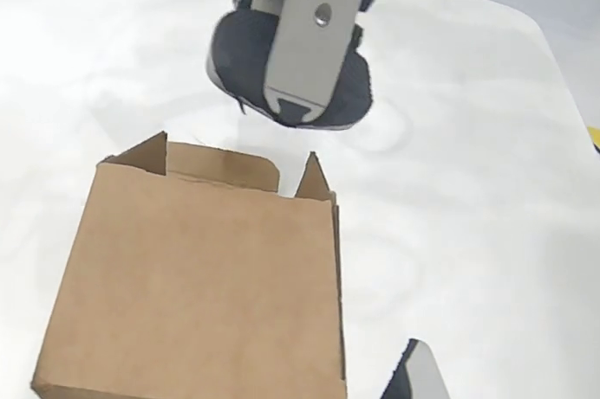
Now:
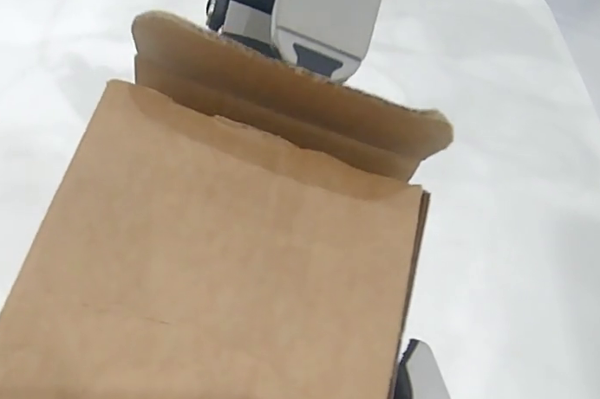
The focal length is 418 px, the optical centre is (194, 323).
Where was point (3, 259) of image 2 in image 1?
[44, 281]
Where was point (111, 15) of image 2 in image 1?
[136, 59]
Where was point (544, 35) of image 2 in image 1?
[540, 57]
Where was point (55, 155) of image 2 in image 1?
[86, 188]
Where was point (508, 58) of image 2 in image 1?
[504, 81]
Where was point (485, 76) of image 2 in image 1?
[481, 100]
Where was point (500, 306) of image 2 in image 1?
[497, 315]
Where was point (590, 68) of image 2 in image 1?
out of view
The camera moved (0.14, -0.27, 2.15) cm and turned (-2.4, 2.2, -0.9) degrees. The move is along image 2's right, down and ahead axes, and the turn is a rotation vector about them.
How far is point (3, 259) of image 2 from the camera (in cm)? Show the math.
Match in image 1: (44, 281)
Lens distortion: small
Corrected for the turn = (44, 281) rotated by (2.4, -2.2, 0.9) degrees = (26, 260)
Parallax in x = 26 - 3 = 23 px
Pixels from centre = 26 - 194 = -168 px
Depth = (focal length * move right - pixels from centre * move ahead) / parallax = (418 * 0.14 - (-168) * 2.15) / 23 = (58.52 - (-361.2)) / 23 = 419.72 / 23 = 18.2 cm
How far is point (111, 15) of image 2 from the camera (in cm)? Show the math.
Match in image 1: (136, 59)
Lens distortion: too large to triangulate
Estimated depth: about 26.1 cm
